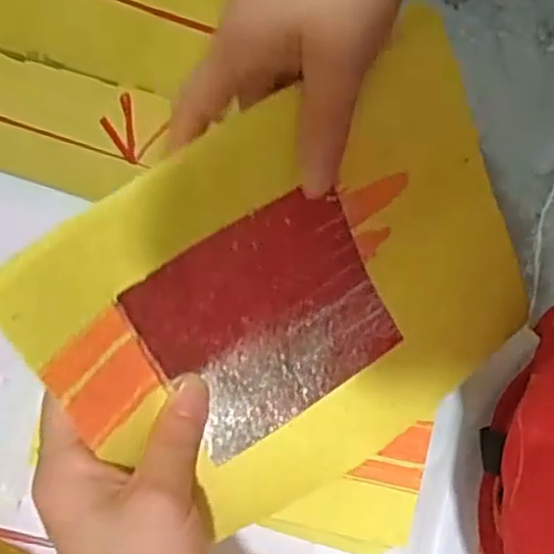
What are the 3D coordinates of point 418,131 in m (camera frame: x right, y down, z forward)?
(0.066, -0.066, 0.338)

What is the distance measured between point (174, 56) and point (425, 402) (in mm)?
887

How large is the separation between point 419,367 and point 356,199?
0.086 meters

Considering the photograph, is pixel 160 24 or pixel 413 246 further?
pixel 160 24

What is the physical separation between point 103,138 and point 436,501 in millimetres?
817

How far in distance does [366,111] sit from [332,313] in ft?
0.297

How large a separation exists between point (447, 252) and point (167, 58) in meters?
0.858

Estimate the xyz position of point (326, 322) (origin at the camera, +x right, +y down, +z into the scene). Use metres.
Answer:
(0.024, 0.022, 0.335)

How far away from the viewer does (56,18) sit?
46.76 inches

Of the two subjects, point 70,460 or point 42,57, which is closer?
point 70,460

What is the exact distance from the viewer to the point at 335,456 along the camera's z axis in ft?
1.080

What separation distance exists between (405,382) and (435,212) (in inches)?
3.22

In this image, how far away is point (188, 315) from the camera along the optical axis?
30.6 cm

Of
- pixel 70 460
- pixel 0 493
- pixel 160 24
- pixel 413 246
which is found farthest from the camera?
pixel 160 24

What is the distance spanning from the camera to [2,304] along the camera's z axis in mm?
250

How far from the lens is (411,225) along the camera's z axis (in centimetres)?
34.3

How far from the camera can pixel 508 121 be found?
148.1cm

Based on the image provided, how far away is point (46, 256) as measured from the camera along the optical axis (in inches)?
10.22

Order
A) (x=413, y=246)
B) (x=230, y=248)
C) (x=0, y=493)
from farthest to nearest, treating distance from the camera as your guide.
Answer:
(x=0, y=493) → (x=413, y=246) → (x=230, y=248)

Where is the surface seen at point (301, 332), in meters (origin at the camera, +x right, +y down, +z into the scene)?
(0.012, 0.026, 0.331)

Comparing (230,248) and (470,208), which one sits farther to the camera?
(470,208)

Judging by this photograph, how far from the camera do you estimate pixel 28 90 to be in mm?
1158

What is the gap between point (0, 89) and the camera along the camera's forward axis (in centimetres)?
116.5
